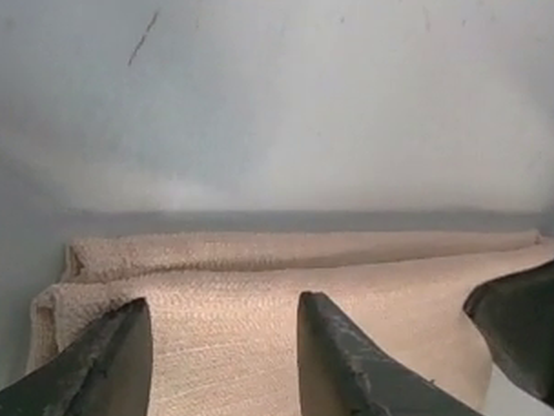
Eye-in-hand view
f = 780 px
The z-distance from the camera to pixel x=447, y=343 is 29 centimetres.
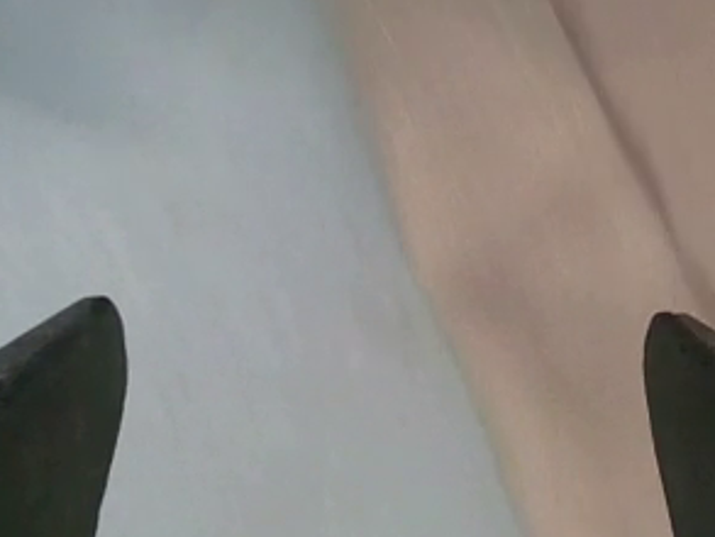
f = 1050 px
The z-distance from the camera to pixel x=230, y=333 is 20 centimetres.
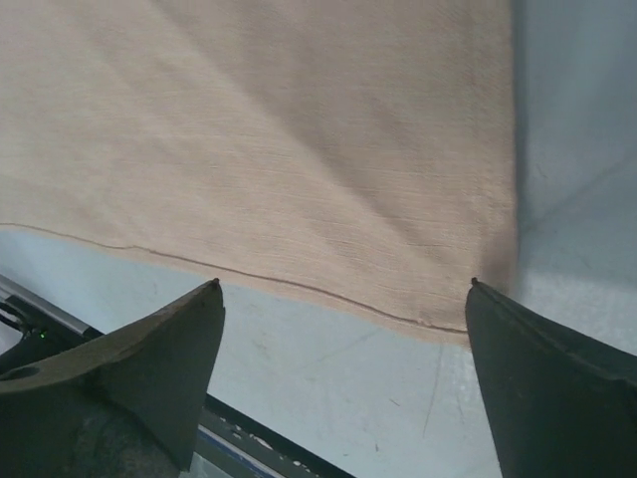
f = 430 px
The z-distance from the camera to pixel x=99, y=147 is 25 centimetres.
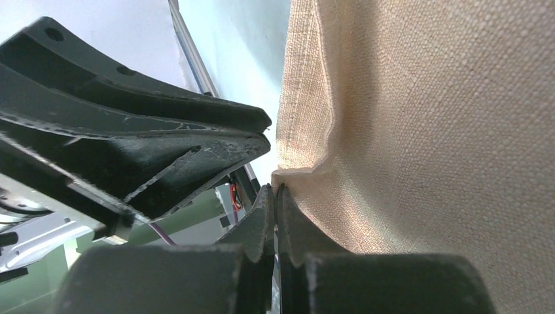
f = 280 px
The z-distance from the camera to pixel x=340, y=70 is 10 centimetres.
